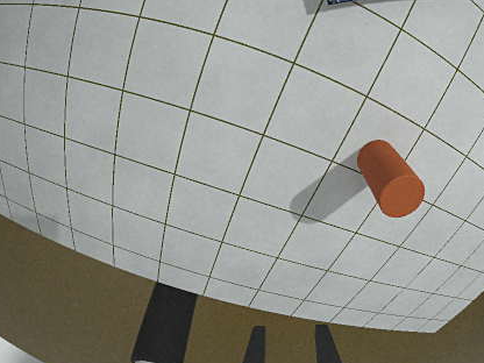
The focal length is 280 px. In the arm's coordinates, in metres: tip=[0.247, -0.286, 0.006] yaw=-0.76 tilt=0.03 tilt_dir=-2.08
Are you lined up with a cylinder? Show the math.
Cylinder: at (390, 179)
Going straight down, the gripper lands at: (284, 193)
Error right in the picture ≈ 0.055 m
Error up in the picture ≈ 0.038 m
Picture right, in the arm's axes = (cos(yaw), sin(yaw)) = (cos(-0.76), sin(-0.76)) = (0.725, -0.689)
Picture up, in the arm's axes = (-sin(yaw), cos(yaw)) = (0.689, 0.725)
Move = error right × picture right + error up × picture up = 0.055 × (0.725, -0.689) + 0.038 × (0.689, 0.725) = (0.066, -0.010) m
Goal = tip + move = (0.247, -0.286) + (0.066, -0.010) = (0.313, -0.296) m
Length of the move = √(0.066² + (-0.010)²) = 0.067 m
Lined up (within 0.02 m)? 0.067 ≥ 0.02, so no
